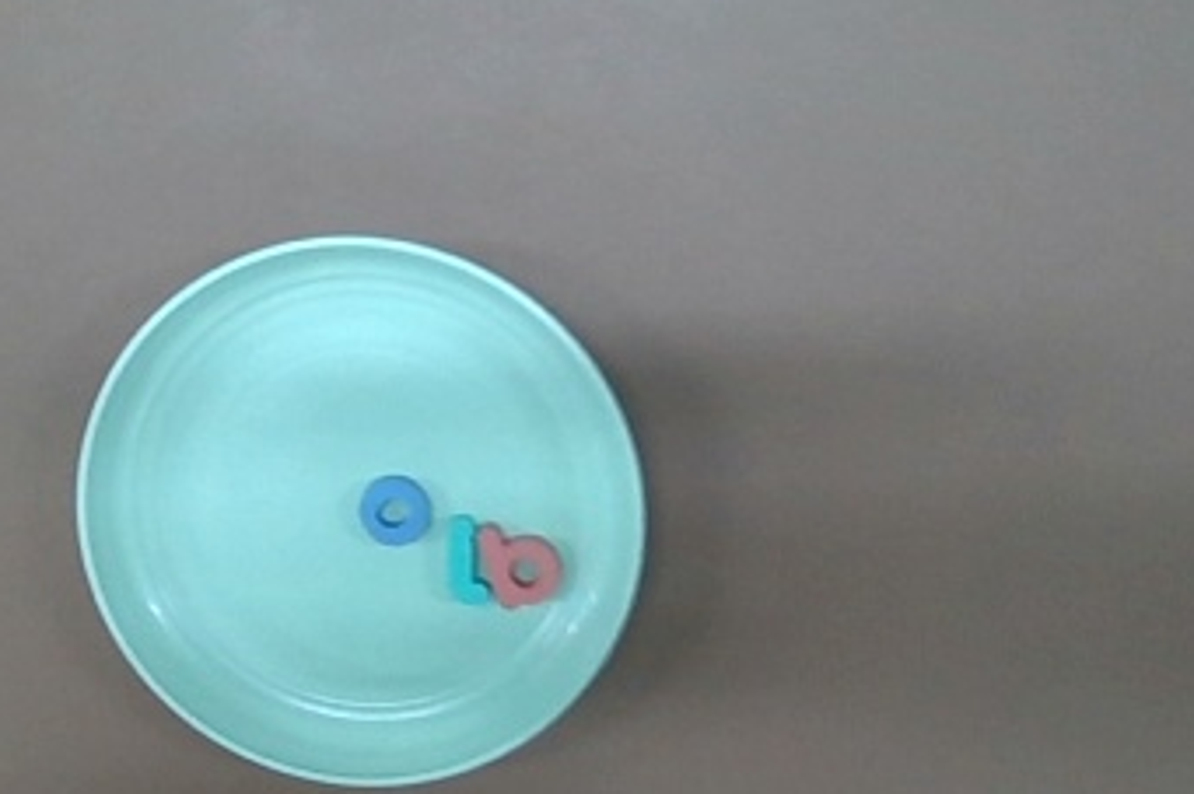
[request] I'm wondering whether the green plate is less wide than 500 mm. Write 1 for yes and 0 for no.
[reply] 1
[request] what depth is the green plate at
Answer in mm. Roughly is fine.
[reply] about 475 mm
